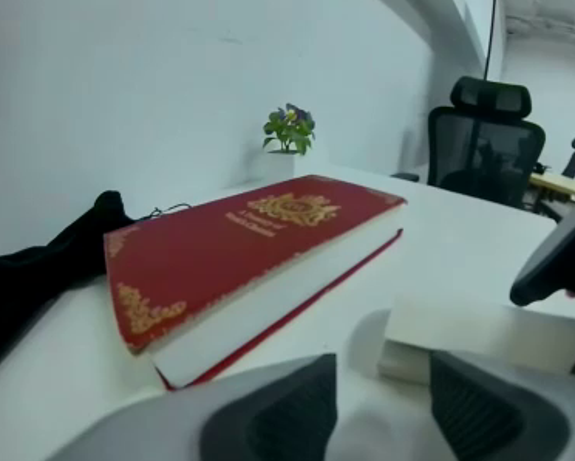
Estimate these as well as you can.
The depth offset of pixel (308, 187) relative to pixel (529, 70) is -1.609 meters.
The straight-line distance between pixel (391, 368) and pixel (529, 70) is 4.730 meters.
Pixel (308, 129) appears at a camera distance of 0.441 meters.
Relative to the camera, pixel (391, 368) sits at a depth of 0.107 meters.
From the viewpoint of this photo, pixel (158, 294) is 0.127 meters away.
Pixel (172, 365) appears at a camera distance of 0.116 meters.
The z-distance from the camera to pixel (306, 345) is 0.145 meters.
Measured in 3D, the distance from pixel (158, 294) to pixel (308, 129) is 0.402 meters.
